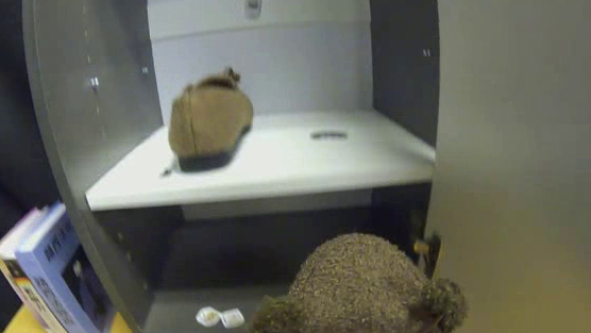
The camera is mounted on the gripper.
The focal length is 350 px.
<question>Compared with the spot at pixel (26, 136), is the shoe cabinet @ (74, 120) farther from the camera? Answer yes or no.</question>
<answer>no</answer>
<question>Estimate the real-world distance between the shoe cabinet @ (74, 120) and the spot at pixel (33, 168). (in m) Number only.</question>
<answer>0.483</answer>
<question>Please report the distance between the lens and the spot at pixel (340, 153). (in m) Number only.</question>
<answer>0.337</answer>
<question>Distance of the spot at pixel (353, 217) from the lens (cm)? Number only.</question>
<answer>56.6</answer>
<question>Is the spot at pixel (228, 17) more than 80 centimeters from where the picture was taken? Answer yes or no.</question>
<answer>no</answer>
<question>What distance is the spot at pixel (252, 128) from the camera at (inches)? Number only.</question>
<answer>18.2</answer>
